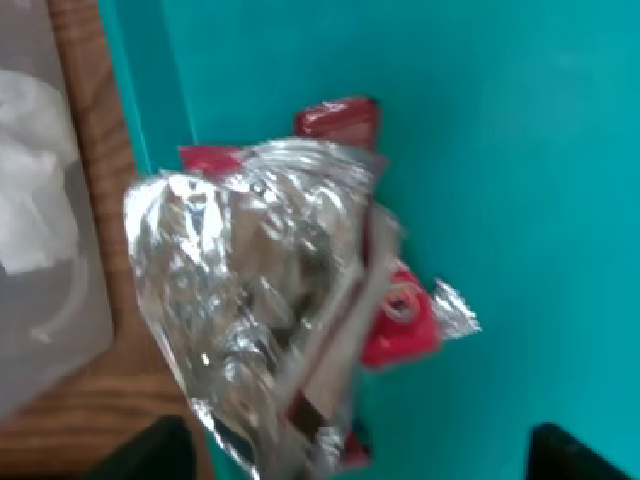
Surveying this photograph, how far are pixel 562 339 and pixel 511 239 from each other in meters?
0.038

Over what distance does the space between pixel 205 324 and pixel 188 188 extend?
0.127 ft

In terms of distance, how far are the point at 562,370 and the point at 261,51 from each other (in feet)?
0.480

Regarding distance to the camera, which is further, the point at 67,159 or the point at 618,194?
the point at 67,159

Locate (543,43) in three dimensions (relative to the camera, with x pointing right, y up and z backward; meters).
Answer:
(0.069, 0.061, -0.167)

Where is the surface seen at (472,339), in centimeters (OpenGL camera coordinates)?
(5.2, -3.4, -18.3)

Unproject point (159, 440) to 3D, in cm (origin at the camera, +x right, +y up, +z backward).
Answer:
(-2.3, -2.9, -8.2)

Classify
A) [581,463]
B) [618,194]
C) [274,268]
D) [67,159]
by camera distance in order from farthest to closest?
[67,159], [618,194], [274,268], [581,463]

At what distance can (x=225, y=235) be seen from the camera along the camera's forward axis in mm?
151

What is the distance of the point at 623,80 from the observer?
163 mm

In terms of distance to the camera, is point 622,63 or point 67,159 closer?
point 622,63

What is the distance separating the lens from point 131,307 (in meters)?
0.211

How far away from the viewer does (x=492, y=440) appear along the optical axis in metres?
0.186

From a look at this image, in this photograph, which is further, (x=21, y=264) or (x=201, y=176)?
(x=21, y=264)

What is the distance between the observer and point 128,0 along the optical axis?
185 mm

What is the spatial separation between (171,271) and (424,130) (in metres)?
0.090

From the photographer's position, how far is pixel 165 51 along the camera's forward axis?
192 mm

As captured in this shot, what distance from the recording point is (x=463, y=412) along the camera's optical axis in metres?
0.187

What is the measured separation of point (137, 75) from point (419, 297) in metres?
0.117

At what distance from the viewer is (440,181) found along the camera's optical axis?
179 mm

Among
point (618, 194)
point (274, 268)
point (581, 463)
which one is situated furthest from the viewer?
point (618, 194)

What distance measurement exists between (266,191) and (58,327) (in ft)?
0.343

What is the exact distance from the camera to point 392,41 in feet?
0.581
